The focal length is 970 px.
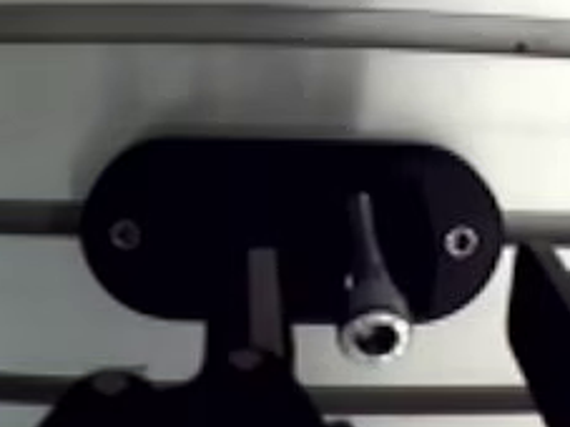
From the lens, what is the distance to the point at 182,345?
0.25 metres

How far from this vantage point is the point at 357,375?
259 millimetres

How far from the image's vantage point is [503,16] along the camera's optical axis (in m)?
0.23

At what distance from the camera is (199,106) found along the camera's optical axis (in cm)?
23.5

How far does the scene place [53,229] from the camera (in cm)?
24.6

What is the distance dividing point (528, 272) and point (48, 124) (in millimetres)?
126

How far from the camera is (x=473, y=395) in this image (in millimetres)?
268

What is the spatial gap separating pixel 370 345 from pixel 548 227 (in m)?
0.08

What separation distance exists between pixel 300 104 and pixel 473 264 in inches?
2.30

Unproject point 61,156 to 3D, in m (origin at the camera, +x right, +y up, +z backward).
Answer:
(-0.056, 0.014, -0.237)

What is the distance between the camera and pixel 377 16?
0.23 m

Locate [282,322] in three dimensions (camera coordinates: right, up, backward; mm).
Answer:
(0, -17, -151)

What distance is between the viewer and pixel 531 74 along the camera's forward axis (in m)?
0.23

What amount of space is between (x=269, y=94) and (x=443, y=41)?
0.05 meters

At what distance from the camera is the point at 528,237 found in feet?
0.82

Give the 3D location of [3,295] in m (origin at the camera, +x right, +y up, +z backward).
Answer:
(-0.074, -0.022, -0.248)

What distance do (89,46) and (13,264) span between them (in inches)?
2.42
